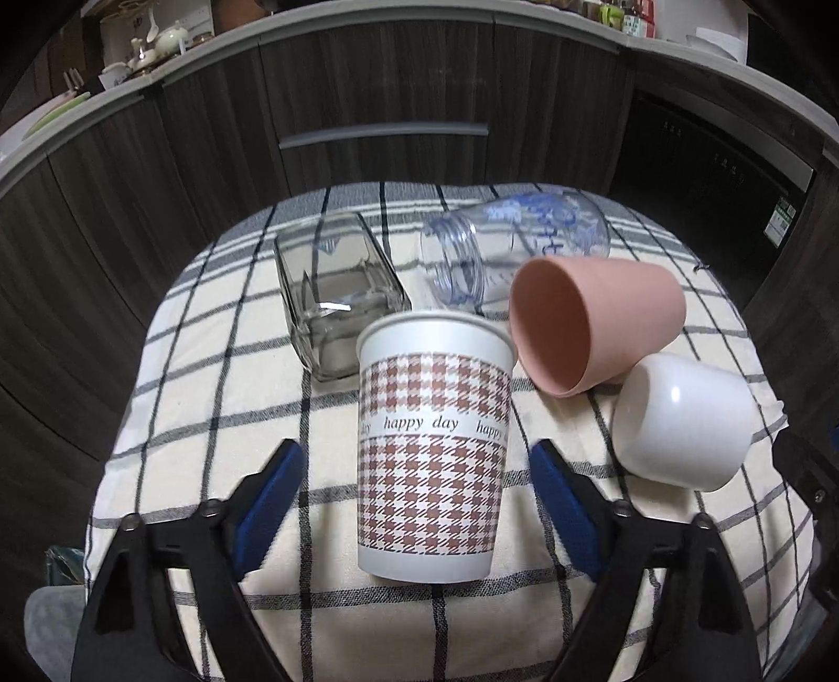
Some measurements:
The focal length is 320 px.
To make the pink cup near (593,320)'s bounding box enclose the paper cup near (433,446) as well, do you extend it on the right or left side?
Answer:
Left.
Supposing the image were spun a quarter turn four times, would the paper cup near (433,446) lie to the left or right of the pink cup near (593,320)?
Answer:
Left.
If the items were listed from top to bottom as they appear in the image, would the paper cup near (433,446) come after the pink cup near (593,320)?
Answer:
Yes.
